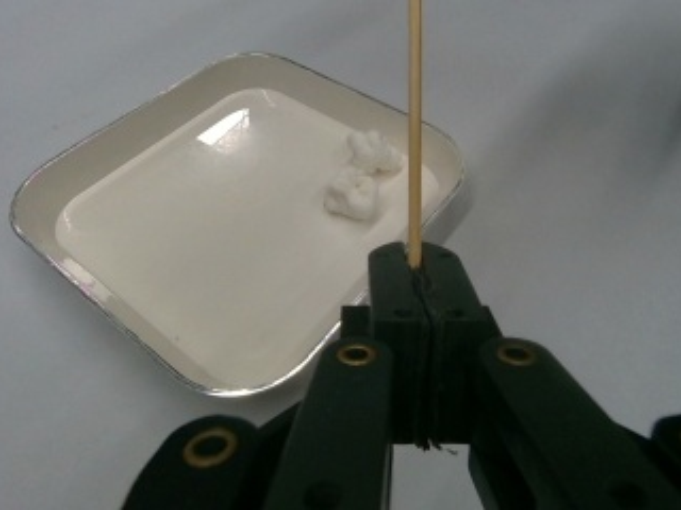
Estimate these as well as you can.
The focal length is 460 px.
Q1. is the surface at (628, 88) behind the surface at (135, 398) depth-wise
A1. Yes.

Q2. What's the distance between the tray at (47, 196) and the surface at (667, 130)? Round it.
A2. 0.30 meters.

